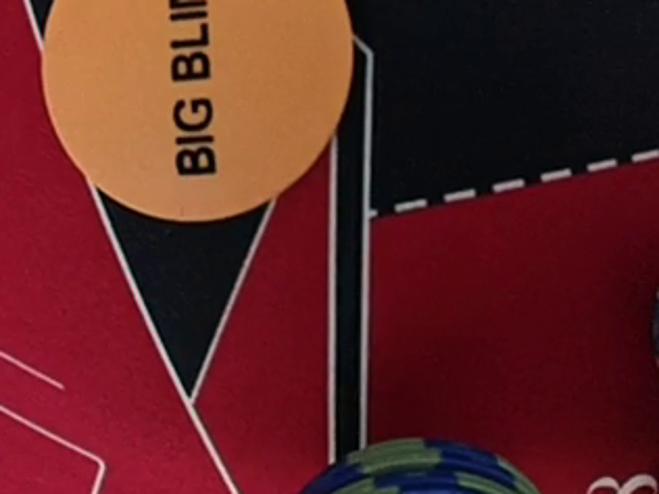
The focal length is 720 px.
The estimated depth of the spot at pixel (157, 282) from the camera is 11 centimeters.
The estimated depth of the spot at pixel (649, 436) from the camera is 11 centimeters.
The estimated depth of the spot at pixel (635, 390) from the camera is 11 centimeters.
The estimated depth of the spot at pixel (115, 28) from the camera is 10 centimeters.
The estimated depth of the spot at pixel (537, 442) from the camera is 12 centimeters.
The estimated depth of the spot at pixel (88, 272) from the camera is 11 centimeters.
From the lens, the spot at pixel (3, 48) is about 11 centimeters away.
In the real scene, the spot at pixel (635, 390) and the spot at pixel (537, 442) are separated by 2 centimeters, point to point.
